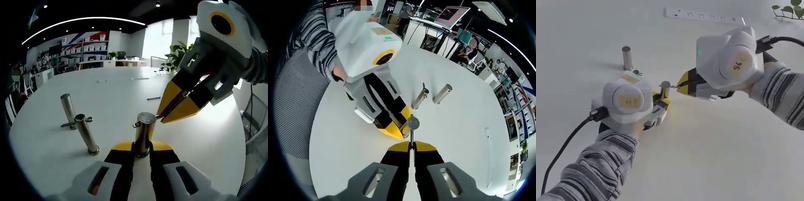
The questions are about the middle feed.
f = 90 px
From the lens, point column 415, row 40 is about 156.1 cm away.
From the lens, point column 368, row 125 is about 16.1 cm away.
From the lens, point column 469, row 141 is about 20.6 cm away.
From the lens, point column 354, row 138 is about 13.8 cm away.
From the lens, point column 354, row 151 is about 12.5 cm away.
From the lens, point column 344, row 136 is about 13.2 cm away.
